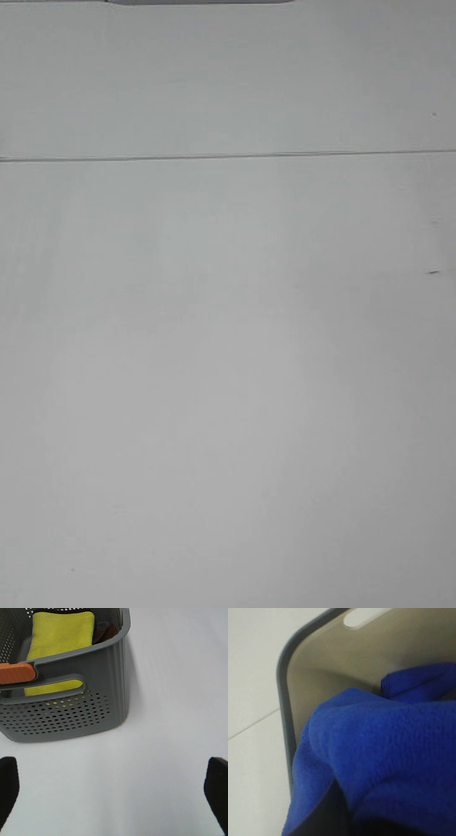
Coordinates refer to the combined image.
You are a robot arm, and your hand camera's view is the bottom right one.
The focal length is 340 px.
Who's farther from the camera here, the spot at <420, 668> or the spot at <248, 804>? Reply in plain English.
Probably the spot at <248, 804>.

How much distance lies between the spot at <247, 727> and the spot at <399, 693>, point to point? No need to be exact. Reply in plain English.
It comes to 10 inches.

Which of the two, the spot at <230, 812> or the spot at <399, 693>, is further from the camera? Reply in plain English.
The spot at <230, 812> is deeper.

Depth estimate for the spot at <247, 727>, please. No need to be exact. Reply in plain English.
22 inches or so.

Give me the range from the camera to the spot at <273, 806>. No need to be exact. Reply in plain English.
Its depth is about 19 inches.

Does the gap between the lens and the spot at <260, 789> exceed 40 inches?
No.

